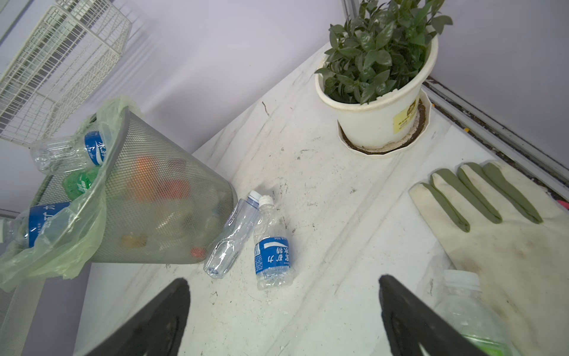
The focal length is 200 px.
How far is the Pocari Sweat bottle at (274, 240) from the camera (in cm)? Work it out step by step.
Physical size ≈ 5.8 cm
Opposite edges: (255, 243), (287, 239)
Size in pixels = √((287 - 255)² + (243 - 239)²) = 32 px
Depth = focal length × physical size / size in pixels = 200 × 5.8 / 32 = 36.2 cm
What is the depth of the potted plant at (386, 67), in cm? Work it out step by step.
Physical size ≈ 12.8 cm
Opposite edges: (331, 46), (422, 81)
Size in pixels = √((422 - 331)² + (81 - 46)²) = 97 px
Depth = focal length × physical size / size in pixels = 200 × 12.8 / 97 = 26.4 cm
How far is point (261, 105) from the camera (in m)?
0.615
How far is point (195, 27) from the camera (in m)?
0.475
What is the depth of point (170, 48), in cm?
48.7
